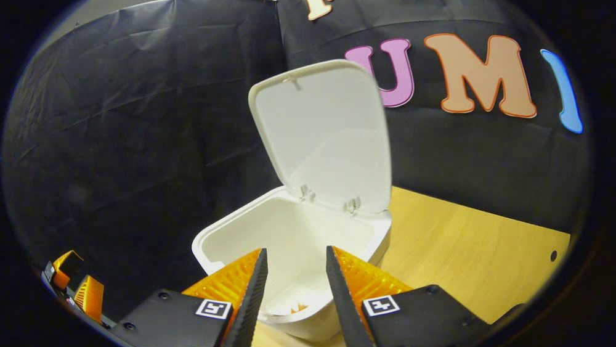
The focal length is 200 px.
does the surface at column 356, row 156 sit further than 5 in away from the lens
Yes
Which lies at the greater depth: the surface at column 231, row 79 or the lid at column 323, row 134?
The surface at column 231, row 79 lies farther out.
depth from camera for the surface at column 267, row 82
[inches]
9.5 in.
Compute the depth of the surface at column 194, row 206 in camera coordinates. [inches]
Roughly 38.1 in from the viewpoint.
